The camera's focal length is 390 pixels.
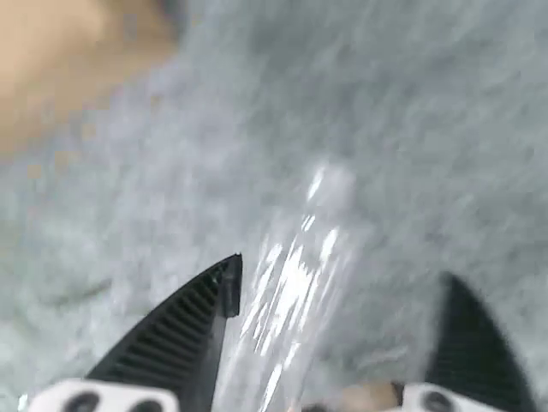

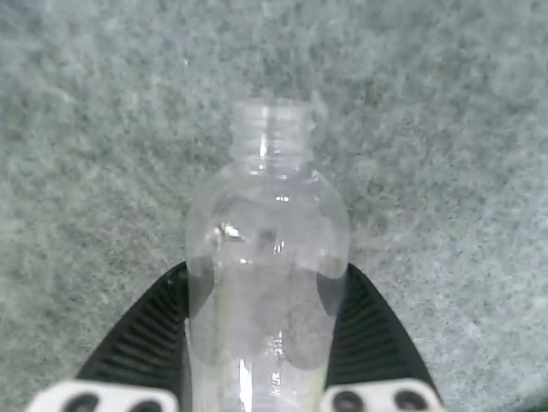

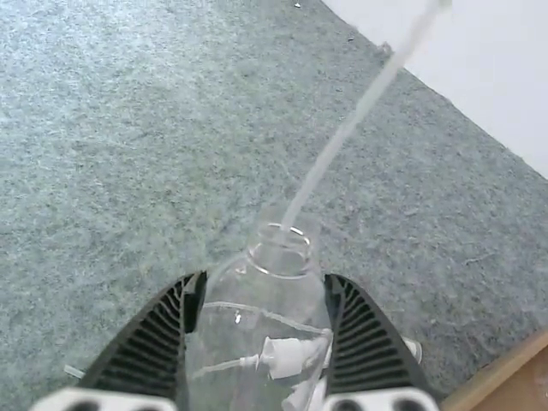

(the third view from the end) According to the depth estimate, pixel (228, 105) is 15.8 cm from the camera.
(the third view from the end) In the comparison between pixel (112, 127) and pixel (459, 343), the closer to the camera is pixel (459, 343).
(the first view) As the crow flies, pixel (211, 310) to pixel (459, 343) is 6.3 cm.
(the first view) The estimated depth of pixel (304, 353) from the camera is 19.6 cm.
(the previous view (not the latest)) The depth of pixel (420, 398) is 7.6 cm.
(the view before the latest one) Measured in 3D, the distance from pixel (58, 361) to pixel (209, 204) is 8.7 cm.
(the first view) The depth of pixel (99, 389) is 7.4 cm.
